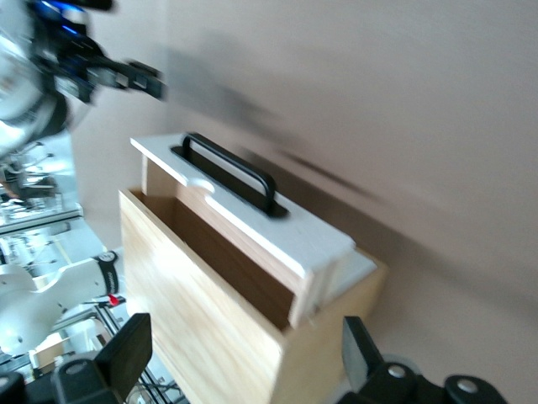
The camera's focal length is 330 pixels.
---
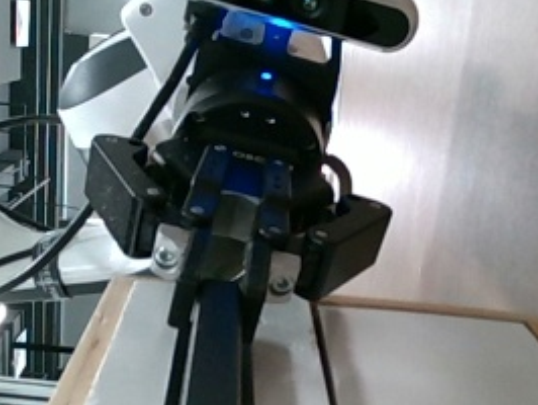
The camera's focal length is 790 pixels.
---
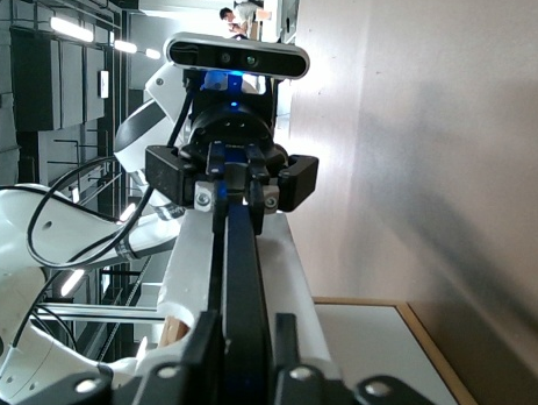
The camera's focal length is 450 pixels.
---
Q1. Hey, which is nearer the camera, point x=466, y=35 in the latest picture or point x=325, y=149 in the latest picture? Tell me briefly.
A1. Pretty sure it's point x=466, y=35 in the latest picture.

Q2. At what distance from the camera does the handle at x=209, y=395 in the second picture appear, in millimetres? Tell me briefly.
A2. Looks like 185 mm.

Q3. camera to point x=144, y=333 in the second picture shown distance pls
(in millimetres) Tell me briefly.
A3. Somewhere near 266 mm.

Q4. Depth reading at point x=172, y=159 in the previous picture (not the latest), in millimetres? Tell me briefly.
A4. About 315 mm.

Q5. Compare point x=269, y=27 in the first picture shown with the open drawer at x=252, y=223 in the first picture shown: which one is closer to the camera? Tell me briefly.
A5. The open drawer at x=252, y=223 in the first picture shown.

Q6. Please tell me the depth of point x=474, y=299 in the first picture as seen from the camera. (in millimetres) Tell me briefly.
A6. Around 346 mm.

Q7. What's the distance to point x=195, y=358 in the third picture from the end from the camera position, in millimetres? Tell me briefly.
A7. 419 mm.

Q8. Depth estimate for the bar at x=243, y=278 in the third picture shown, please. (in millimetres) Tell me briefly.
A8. The camera is 180 mm from the bar at x=243, y=278 in the third picture shown.

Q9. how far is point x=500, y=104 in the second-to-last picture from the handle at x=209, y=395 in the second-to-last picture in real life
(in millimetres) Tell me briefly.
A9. They're about 356 mm apart.

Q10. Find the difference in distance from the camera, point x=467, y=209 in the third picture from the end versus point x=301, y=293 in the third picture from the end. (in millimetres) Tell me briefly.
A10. That's about 48 mm.

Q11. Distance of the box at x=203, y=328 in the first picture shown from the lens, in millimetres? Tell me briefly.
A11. 380 mm from the camera.

